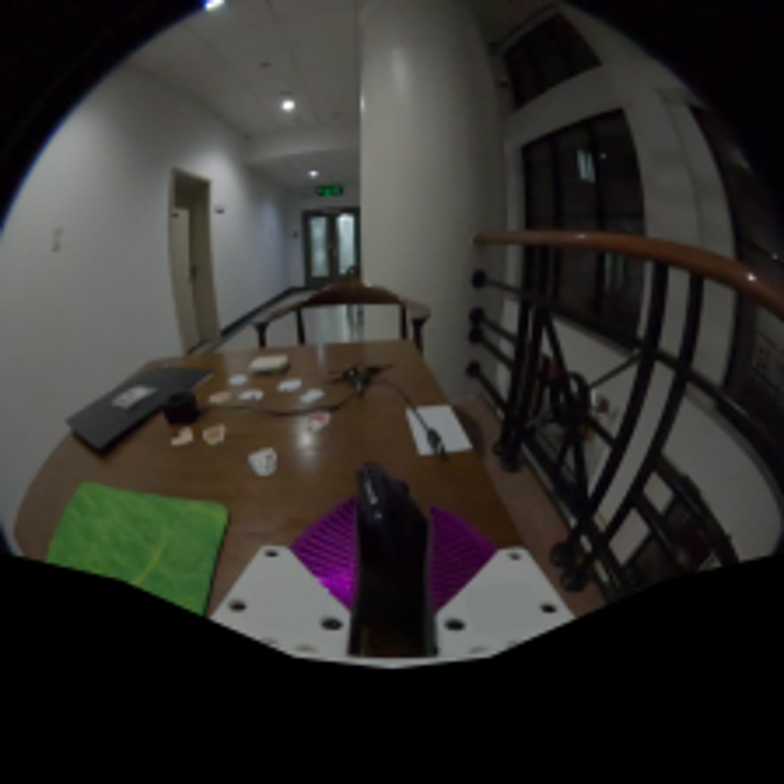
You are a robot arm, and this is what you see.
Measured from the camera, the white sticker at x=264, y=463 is 0.304 metres away.
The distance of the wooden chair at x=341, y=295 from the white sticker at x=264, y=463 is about 1.050 metres.
